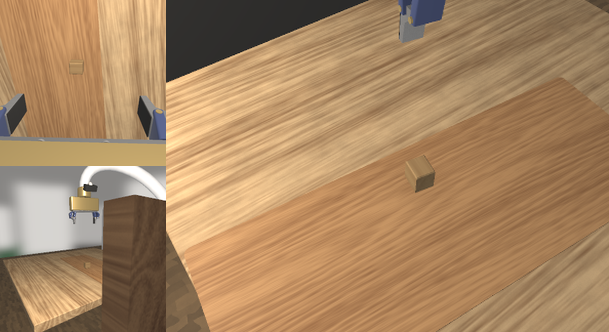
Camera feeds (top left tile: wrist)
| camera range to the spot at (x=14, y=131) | 47 centimeters |
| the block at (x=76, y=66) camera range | 35 centimeters |
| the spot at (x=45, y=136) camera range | 47 centimeters |
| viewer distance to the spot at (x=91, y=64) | 38 centimeters |
